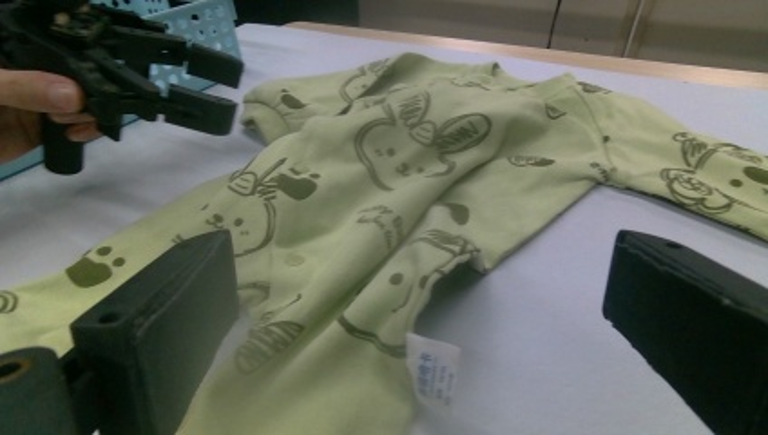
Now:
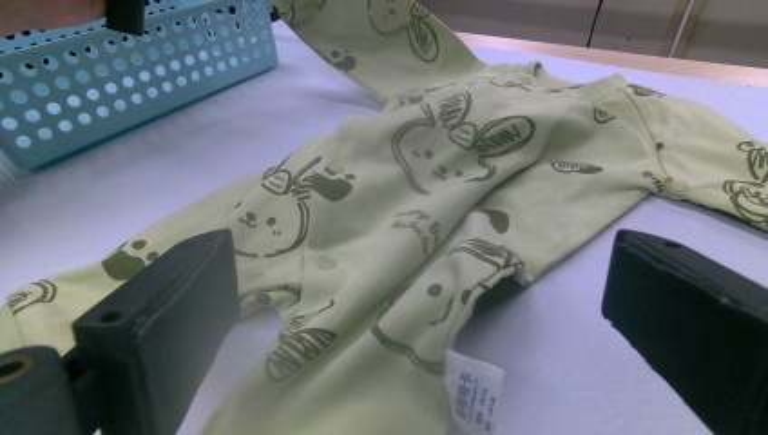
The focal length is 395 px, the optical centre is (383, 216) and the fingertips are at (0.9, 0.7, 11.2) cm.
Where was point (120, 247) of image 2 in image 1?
[85, 254]
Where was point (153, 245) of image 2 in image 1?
[119, 251]
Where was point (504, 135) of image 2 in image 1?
[462, 132]
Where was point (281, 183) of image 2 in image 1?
[247, 185]
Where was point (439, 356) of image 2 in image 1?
[400, 339]
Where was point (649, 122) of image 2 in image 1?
[596, 117]
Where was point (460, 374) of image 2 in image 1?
[421, 354]
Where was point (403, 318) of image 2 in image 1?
[367, 307]
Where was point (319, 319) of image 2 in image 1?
[287, 313]
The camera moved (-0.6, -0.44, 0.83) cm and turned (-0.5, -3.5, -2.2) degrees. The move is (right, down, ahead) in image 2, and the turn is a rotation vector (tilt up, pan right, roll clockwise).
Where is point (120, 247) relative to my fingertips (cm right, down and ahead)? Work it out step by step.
In image 1: (85, 254)
Lens distortion: small
With the camera's turn undone = (85, 254) rotated by (0.5, 3.5, 2.2) degrees = (120, 238)
Parallax in y = 238 - 247 = -9 px, too small to triangulate
Estimated depth ≈ 22.6 cm
Right of the camera ≈ -15.2 cm
Down from the camera ≈ 1.8 cm
Offset = (right, down, depth) - fingertips = (-15.2, 1.8, 22.6) - (0.9, 0.7, 11.2) = (-16.1, 1.1, 11.4) cm
Between the fingers? no
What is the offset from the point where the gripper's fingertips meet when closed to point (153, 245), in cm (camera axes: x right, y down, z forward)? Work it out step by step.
In image 1: (119, 251)
Lens distortion: small
With the camera's turn undone = (119, 251) rotated by (0.5, 3.5, 2.2) degrees = (152, 237)
Parallax in y = 237 - 245 = -8 px, too small to triangulate
Estimated depth ≈ 22.9 cm
Right of the camera ≈ -13.5 cm
Down from the camera ≈ 1.7 cm
Offset = (right, down, depth) - fingertips = (-13.5, 1.7, 22.9) - (0.9, 0.7, 11.2) = (-14.4, 1.0, 11.7) cm
Between the fingers? no
